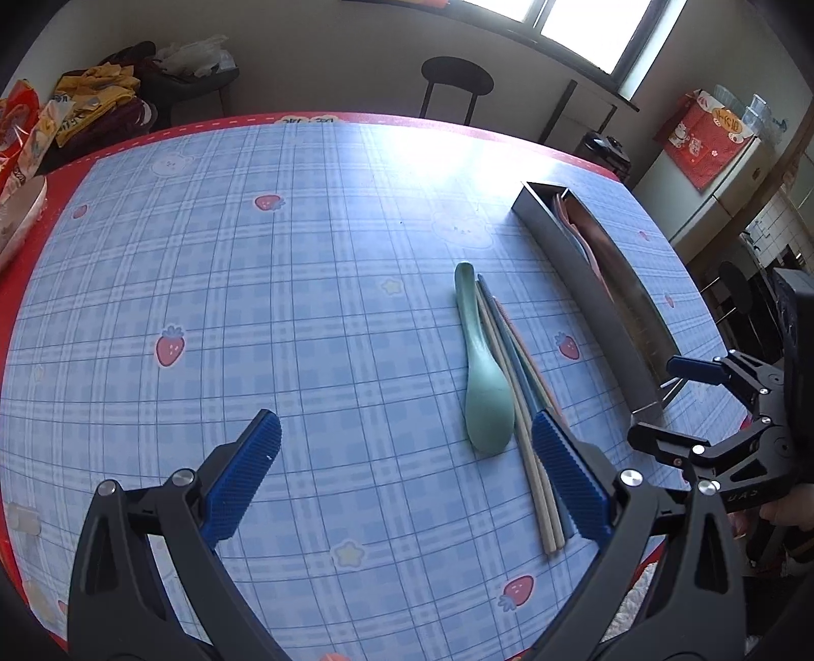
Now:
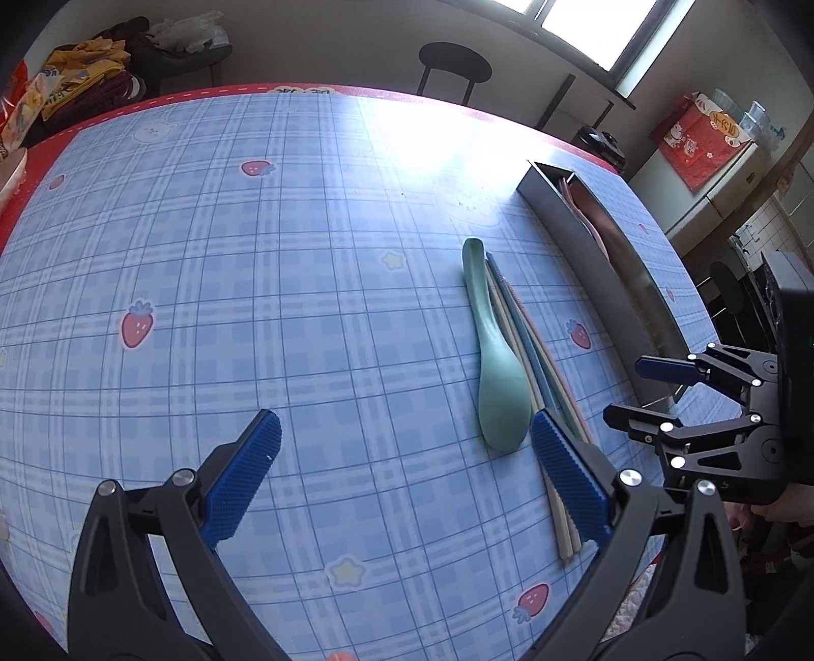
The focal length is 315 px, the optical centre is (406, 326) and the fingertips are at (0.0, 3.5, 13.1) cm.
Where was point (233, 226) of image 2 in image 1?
[251, 259]
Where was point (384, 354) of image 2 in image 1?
[383, 369]
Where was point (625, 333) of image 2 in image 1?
[615, 343]
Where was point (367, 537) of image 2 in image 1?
[366, 524]
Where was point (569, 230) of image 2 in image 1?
[559, 246]
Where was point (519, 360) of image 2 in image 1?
[504, 373]
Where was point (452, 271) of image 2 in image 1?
[445, 293]
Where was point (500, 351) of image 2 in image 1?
[486, 365]
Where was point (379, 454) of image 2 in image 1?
[378, 454]
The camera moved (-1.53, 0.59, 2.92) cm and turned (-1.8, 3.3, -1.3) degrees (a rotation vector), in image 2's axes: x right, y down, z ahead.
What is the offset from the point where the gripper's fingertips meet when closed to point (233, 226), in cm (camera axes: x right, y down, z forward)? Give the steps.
Same point in image 1: (251, 259)
Lens distortion: too large to triangulate
Depth by eye: about 18.7 cm
Right of the camera: about -12.1 cm
Down from the camera: about -7.0 cm
Offset = (right, down, depth) - fingertips = (-12.1, -7.0, 18.7) - (0.0, 3.5, 13.1) = (-12.1, -10.5, 5.6) cm
Between the fingers? no
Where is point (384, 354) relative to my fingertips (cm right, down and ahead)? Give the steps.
Same point in image 1: (383, 369)
Lens distortion: small
Without the rotation = (383, 369) rotated by (1.8, -3.3, 1.3) degrees = (364, 358)
Parallax in x = 364 - 384 = -20 px
Pixels from centre = 364 - 406 = -42 px
Depth = (focal length * move right - pixels from centre * move ahead) / parallax = (315 * (-1.53) - (-42) * 2.92) / (-20) = (-481.95 - (-122.64)) / (-20) = -359.31 / (-20) = 18.0 cm
Right of the camera = (x - centre x) * depth / focal length = (384 - 406) * 18.0 / 315 = -1.3 cm
Down from the camera = (y - centre y) * depth / focal length = (354 - 326) * 18.0 / 315 = 1.6 cm
Offset = (right, down, depth) - fingertips = (-1.3, 1.6, 18.0) - (0.0, 3.5, 13.1) = (-1.3, -1.9, 4.9) cm
Between the fingers? no
